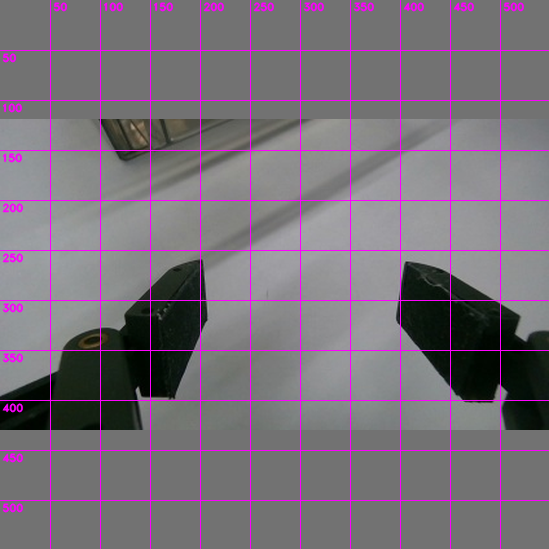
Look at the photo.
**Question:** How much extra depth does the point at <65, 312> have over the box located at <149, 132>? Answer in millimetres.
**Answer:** 40

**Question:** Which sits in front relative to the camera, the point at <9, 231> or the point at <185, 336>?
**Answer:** point at <185, 336>

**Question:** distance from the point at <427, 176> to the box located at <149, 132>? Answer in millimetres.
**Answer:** 198

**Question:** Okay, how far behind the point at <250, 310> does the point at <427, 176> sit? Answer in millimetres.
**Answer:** 58

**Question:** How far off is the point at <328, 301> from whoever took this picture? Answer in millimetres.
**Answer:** 162

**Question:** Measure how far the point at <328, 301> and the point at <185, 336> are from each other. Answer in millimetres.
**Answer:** 97

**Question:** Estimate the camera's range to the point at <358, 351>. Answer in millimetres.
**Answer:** 150

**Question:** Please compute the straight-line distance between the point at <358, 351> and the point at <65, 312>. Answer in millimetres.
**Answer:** 158

